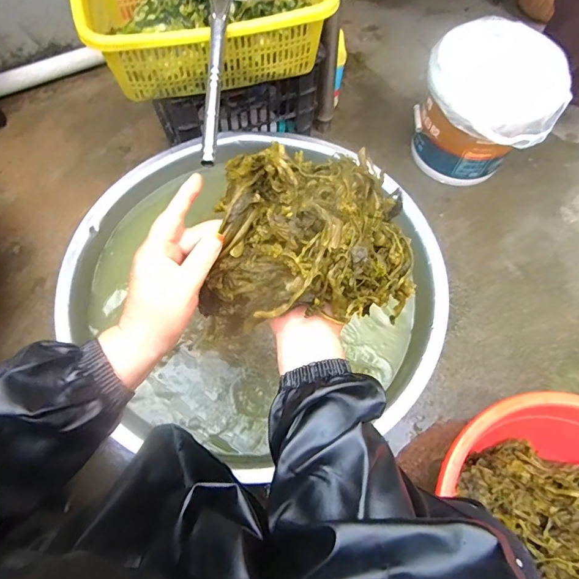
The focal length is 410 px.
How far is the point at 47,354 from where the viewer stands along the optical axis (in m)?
0.313

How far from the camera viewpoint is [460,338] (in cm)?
85.7

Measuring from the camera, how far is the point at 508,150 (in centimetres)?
92.6

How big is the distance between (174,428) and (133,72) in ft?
1.897

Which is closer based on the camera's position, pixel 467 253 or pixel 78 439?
pixel 78 439

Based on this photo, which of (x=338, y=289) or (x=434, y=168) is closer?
(x=338, y=289)

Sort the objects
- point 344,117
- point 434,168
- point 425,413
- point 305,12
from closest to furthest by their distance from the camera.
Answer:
point 305,12, point 425,413, point 434,168, point 344,117

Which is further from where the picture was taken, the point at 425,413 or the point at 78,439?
the point at 425,413

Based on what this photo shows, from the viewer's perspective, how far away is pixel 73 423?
0.305 meters

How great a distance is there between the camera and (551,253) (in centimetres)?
94.9

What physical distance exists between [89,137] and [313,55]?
64.1 cm

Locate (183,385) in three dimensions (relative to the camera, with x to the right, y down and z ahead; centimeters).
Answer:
(-17.6, 15.8, 68.5)

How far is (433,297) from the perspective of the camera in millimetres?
717

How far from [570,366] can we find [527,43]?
2.223ft

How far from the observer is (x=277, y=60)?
73.5 cm

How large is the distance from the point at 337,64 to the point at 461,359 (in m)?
0.724

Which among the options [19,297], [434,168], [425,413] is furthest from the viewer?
[434,168]

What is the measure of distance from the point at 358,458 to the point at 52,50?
1319 mm

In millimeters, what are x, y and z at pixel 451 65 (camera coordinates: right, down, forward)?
(336, -465, 851)

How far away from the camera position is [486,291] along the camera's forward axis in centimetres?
90.0

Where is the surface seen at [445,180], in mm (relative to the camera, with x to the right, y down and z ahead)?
(382, -267, 1009)

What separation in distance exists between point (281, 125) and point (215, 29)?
13.53 inches

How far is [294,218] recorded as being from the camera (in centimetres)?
35.0
